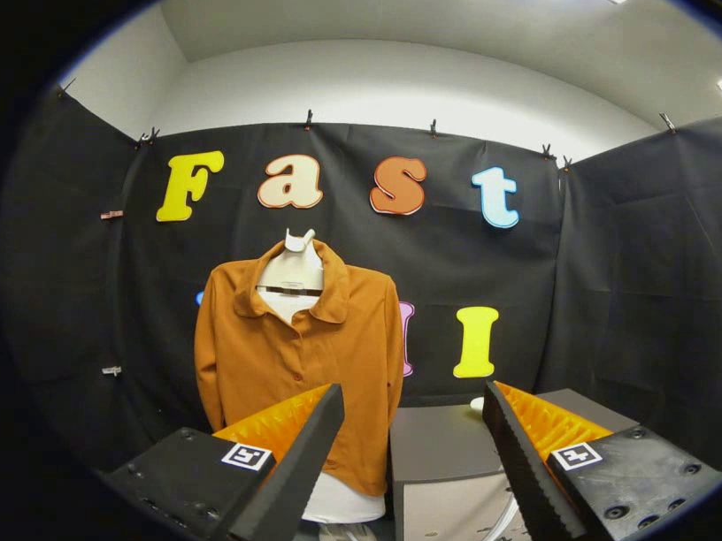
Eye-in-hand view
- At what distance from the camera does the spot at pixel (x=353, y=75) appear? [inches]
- ~42.2 in
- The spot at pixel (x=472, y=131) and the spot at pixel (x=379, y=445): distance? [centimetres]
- ~132.5 cm
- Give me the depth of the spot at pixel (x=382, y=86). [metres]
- ~1.070 m
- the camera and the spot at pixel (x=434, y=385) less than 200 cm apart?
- yes
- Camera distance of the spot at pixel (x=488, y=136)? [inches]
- ~41.8 in
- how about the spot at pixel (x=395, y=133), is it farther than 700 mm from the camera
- yes
